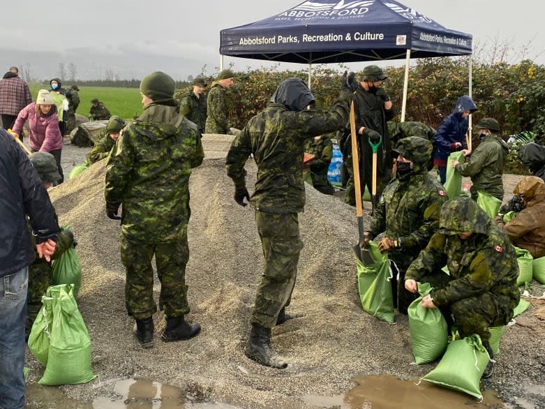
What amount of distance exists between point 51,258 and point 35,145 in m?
4.47

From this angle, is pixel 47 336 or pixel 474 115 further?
pixel 474 115

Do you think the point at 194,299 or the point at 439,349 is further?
the point at 194,299

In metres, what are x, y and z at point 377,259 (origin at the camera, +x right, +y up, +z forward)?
(0.90, -0.47, 4.88)

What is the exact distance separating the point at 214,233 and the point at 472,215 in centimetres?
283

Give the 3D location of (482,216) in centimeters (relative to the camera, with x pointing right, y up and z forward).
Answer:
(139, -7, 379)

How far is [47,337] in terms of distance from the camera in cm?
338

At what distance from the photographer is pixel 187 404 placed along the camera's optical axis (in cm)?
334

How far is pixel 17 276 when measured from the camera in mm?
2815

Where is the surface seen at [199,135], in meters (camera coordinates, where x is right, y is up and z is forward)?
(-0.53, 0.50, 3.97)

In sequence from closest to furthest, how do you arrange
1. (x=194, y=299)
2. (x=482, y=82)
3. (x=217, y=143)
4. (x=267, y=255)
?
(x=267, y=255), (x=194, y=299), (x=217, y=143), (x=482, y=82)

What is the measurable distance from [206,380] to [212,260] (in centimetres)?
193

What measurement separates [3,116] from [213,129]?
4.06 metres

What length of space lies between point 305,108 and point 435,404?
6.93ft

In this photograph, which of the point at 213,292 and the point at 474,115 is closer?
the point at 213,292

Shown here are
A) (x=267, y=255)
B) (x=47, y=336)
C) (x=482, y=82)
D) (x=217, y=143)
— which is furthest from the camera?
(x=482, y=82)

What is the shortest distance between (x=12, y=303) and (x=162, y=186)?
129cm

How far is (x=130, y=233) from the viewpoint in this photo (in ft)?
12.5

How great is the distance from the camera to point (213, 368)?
377 centimetres

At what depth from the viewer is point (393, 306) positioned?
4715 millimetres

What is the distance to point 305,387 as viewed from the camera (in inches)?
143

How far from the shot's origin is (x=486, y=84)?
471 inches

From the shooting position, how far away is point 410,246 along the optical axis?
4.41m
